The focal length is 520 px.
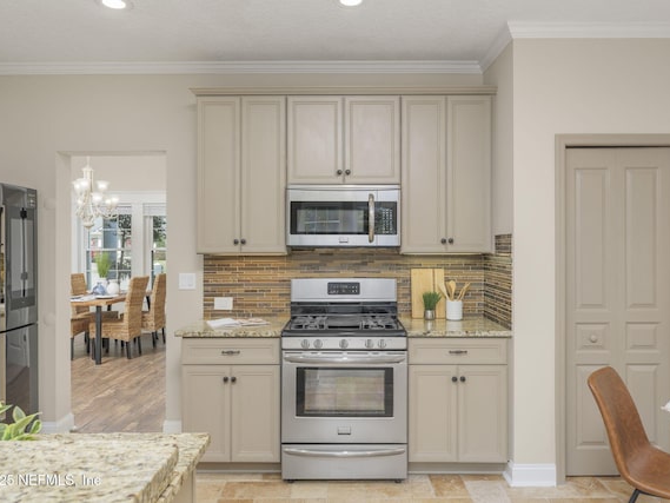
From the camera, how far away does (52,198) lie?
370 cm

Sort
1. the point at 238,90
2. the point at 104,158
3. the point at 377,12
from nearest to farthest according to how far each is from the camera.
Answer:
the point at 377,12, the point at 238,90, the point at 104,158

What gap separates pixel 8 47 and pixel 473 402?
362 centimetres

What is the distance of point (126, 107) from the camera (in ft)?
12.0

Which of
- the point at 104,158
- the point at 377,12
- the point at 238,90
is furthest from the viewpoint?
the point at 104,158

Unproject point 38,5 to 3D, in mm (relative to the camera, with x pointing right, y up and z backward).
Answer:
(-1553, 1289, -2776)

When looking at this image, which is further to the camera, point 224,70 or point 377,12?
point 224,70

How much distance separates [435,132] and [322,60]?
3.06 feet

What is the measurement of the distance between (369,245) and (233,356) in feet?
3.55

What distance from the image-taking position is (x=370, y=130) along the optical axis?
338 cm

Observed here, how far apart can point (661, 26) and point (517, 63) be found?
83cm

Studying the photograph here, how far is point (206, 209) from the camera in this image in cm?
341

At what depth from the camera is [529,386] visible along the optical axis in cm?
301

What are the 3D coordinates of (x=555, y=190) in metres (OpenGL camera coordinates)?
(1.28, 0.36, -3.01)

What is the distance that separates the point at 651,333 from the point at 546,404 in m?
0.75

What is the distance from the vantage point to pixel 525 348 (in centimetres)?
301

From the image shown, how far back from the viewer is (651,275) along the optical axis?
3.03m

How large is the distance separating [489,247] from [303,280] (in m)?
1.28

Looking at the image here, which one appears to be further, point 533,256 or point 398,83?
point 398,83

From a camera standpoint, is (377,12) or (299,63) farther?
(299,63)

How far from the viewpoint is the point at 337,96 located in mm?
3378

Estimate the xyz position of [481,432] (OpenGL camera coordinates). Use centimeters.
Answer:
(86, -107, -307)

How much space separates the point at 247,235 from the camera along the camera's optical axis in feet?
11.2
